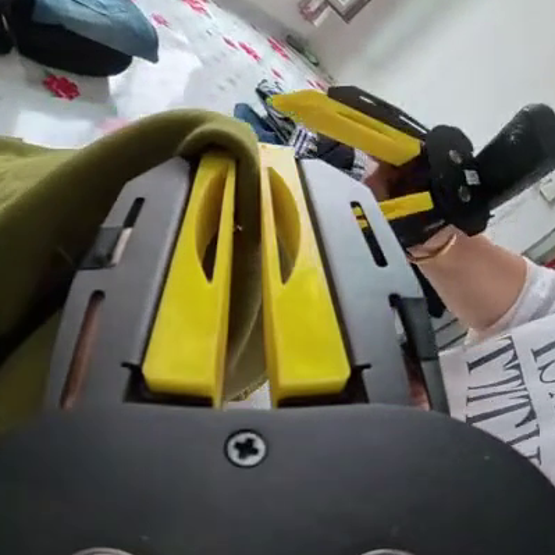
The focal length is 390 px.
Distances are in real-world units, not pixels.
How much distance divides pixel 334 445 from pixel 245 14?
3106 millimetres

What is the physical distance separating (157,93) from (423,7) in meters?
2.704

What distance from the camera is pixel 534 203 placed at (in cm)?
249.3

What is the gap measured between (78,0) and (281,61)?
6.396ft

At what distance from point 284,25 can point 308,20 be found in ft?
0.713

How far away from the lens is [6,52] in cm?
66.9

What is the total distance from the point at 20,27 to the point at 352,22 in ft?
9.864

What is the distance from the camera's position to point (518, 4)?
2122mm

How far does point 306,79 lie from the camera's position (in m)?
2.477

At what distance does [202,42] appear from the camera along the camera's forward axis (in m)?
1.590

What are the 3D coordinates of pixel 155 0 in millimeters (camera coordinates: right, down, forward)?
(-600, -1290, 1471)

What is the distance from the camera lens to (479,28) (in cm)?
234.9

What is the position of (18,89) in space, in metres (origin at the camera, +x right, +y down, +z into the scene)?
(-0.583, -0.375, 0.673)

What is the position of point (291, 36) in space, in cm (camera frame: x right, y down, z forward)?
(14.2, -202.6, 288.0)

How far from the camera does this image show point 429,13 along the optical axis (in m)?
2.527

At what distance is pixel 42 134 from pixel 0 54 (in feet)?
0.866

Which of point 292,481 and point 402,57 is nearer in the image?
point 292,481

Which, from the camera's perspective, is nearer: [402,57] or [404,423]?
[404,423]

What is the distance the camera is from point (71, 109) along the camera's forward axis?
0.773 meters

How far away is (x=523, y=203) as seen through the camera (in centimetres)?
251.4
